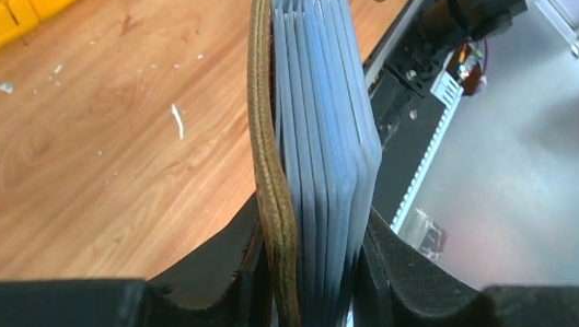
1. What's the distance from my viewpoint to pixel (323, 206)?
About 3.5 inches from the camera.
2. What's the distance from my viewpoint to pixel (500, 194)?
About 24.3 inches from the camera.
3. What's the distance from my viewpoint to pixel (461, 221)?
About 22.6 inches from the camera.
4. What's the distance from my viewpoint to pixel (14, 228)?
About 14.3 inches from the camera.
